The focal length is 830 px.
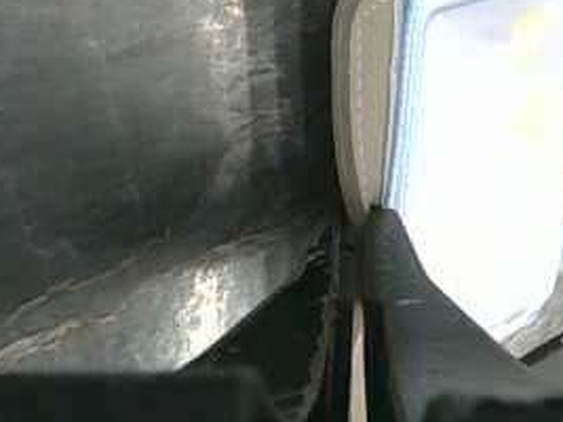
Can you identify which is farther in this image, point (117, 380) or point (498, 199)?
point (498, 199)

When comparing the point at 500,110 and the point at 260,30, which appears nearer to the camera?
the point at 260,30

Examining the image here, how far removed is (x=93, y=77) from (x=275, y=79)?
31mm

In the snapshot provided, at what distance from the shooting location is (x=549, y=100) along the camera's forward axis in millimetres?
169

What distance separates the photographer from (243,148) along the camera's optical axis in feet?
0.44

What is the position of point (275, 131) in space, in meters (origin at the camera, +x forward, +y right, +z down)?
(0.136, -0.001, -0.013)

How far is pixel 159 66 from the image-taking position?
11.6 cm

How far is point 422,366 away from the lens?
3.21 inches

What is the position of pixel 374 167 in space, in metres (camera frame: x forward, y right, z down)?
(0.145, 0.017, -0.008)

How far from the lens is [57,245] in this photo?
120mm

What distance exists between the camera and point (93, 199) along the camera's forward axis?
12.0 centimetres

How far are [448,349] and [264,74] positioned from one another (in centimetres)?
5.9

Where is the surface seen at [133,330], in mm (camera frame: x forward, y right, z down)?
(137, -23, 19)

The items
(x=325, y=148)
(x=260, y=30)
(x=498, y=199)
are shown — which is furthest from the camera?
(x=498, y=199)

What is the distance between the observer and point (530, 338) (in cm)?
23.9

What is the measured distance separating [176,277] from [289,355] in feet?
0.18

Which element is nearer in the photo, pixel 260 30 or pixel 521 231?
pixel 260 30

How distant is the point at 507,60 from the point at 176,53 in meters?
0.07

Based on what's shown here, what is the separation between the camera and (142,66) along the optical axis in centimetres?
11.5

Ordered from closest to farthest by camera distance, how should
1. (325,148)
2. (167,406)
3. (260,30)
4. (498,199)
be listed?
1. (167,406)
2. (260,30)
3. (325,148)
4. (498,199)

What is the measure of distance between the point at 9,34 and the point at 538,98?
107 millimetres

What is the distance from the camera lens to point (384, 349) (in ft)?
0.29
